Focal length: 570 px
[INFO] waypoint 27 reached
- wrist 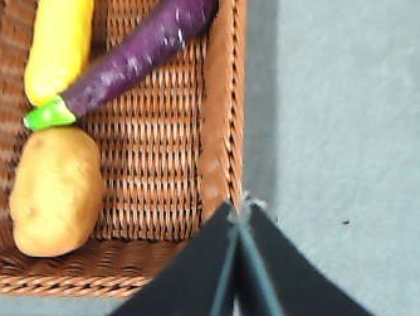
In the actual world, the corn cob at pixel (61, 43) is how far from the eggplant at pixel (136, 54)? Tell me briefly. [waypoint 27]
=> Around 60 mm.
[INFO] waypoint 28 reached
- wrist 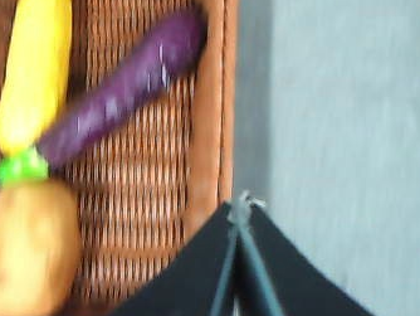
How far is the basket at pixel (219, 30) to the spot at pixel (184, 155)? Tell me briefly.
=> I'd say 99 mm.
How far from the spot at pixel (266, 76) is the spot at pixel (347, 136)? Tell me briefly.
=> My estimate is 76 mm.
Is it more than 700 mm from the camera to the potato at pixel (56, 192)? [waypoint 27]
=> no
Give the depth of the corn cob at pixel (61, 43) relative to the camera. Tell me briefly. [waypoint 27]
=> Its depth is about 420 mm.
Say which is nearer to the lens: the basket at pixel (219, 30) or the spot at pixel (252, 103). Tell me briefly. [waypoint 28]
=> Looks like the basket at pixel (219, 30).
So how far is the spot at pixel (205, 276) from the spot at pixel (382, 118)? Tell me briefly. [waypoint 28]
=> They're about 341 mm apart.
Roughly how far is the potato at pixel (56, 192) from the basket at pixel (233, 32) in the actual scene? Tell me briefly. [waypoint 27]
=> That's roughly 161 mm.
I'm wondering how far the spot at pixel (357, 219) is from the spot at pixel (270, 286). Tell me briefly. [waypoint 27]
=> Best guess: 352 mm.
